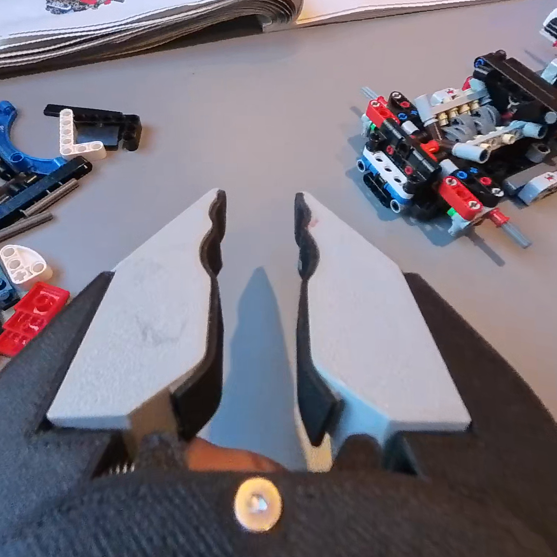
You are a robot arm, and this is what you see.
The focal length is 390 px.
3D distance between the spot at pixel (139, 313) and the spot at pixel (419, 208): 166 millimetres.
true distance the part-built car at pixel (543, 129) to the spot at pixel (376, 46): 148 millimetres.
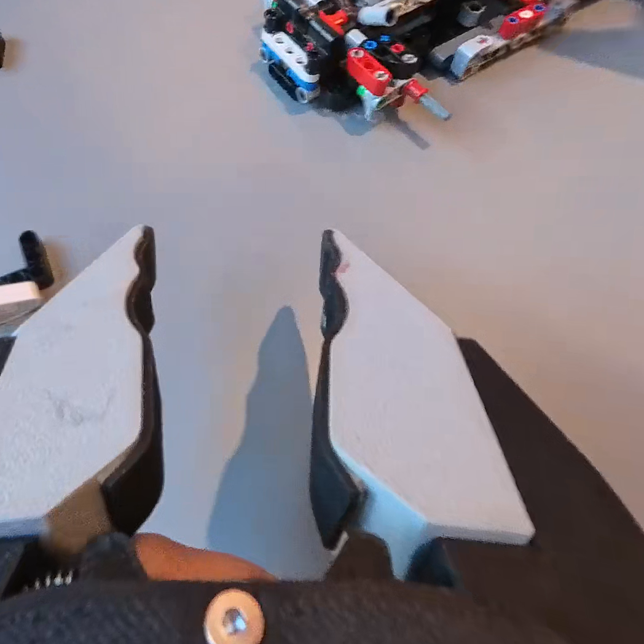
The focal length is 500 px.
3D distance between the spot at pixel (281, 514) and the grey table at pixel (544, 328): 118 millimetres.
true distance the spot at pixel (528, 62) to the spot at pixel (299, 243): 156 millimetres.
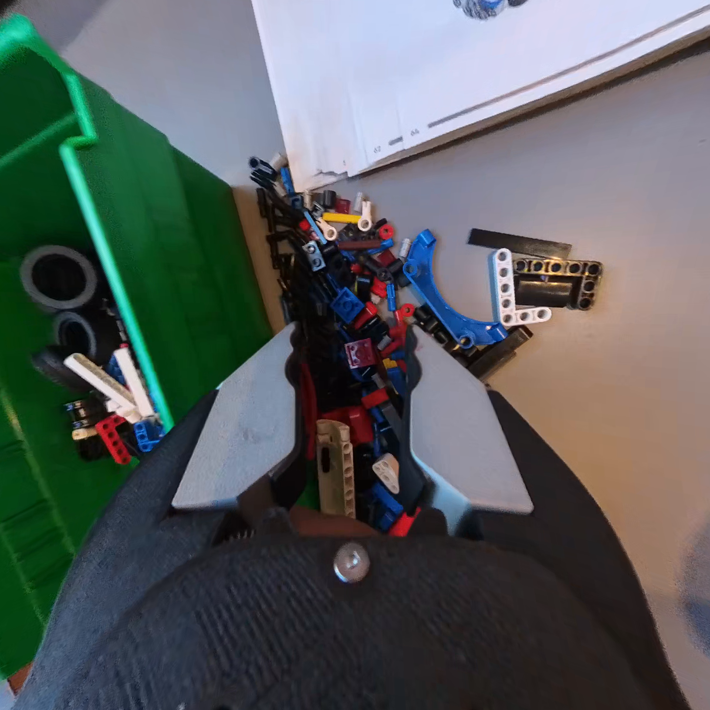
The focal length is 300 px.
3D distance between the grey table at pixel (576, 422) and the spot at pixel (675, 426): 44 millimetres.
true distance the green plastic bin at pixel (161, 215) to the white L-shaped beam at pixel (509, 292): 164 millimetres.
